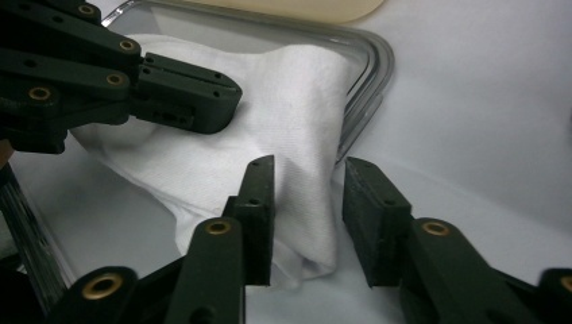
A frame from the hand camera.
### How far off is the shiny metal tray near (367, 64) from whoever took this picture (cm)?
14.7 cm.

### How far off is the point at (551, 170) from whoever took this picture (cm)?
9.7 cm.

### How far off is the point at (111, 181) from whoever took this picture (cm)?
17.1 cm.

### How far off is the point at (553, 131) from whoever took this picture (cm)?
10.3 cm.

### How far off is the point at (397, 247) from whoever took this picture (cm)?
7.1 cm.

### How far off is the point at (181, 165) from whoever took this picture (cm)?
11.3 cm.

